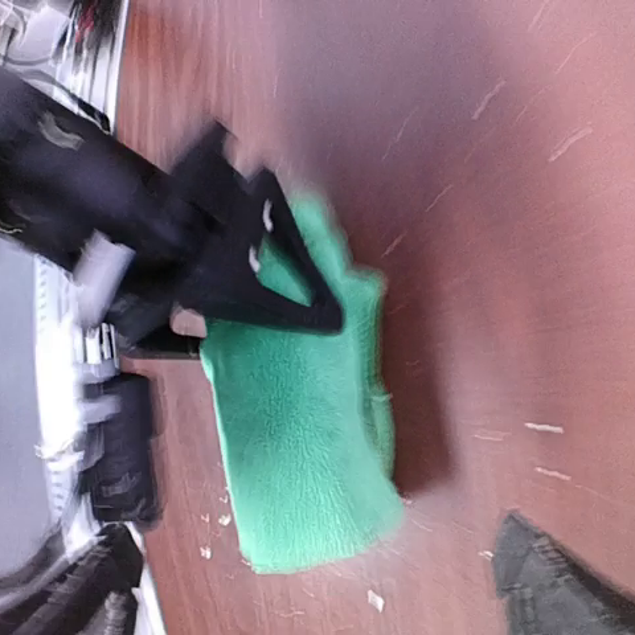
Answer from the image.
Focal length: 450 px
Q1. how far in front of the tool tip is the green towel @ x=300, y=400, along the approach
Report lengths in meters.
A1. 0.083 meters.

